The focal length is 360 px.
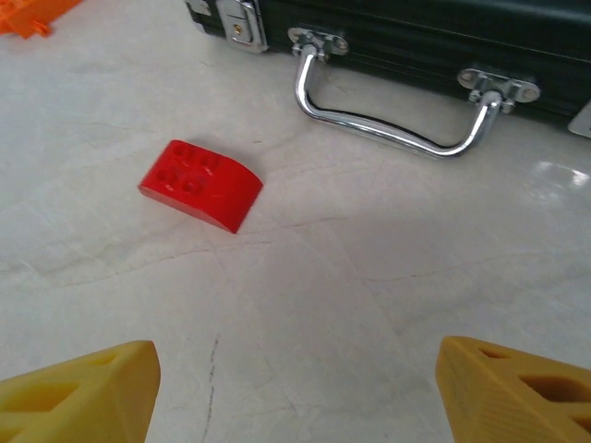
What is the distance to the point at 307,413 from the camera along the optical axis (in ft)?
0.495

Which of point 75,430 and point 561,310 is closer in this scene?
point 75,430

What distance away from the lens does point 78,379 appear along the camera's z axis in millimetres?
71

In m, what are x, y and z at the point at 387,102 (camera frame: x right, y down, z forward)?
(0.055, -0.069, 0.209)

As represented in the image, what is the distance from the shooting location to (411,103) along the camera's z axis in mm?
206

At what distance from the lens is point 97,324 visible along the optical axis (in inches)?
7.09

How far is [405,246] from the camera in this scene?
6.85 inches

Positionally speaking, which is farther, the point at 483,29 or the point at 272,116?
the point at 272,116

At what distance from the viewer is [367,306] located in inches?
6.50

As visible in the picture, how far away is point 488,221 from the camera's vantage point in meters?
0.173

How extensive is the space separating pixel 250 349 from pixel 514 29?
18.0 cm

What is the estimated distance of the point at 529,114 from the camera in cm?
18.5

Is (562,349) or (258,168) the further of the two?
(258,168)

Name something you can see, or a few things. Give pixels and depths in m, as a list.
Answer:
- red block (201, 185): 0.182 m

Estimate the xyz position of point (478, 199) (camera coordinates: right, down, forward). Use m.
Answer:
(0.093, -0.011, 0.178)

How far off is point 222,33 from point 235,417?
0.222m

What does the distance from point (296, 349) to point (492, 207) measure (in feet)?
0.381

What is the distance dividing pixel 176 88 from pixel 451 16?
0.550 feet
